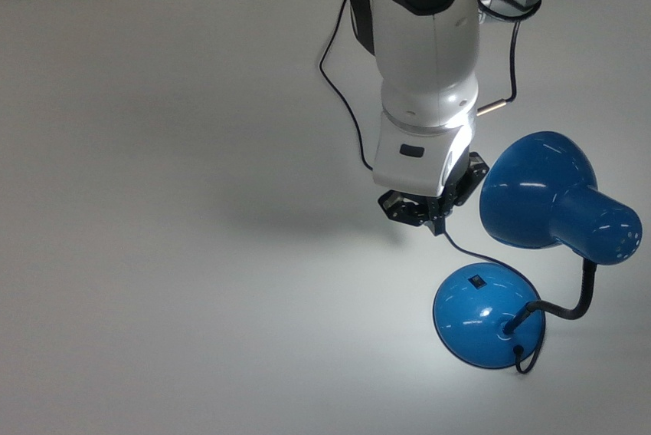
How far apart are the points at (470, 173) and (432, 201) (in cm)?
5.4
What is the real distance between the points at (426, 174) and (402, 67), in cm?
9.9
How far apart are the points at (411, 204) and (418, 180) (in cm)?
16.9
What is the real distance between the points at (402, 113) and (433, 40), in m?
0.09
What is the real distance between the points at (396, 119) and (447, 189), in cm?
14.2
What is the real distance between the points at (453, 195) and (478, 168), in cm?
4.0
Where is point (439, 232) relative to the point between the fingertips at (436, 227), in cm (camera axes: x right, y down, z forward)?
0.2, 0.6, -1.2
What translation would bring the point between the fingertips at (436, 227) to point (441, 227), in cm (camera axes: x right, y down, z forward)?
0.4, 0.0, -1.6
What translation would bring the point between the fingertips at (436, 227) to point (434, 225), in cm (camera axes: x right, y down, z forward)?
-0.4, -0.1, -2.2
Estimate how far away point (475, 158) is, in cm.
74.4
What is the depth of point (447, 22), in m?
0.51
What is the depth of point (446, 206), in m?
0.76
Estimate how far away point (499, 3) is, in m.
0.60
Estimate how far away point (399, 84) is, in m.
0.56
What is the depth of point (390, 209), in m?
0.73
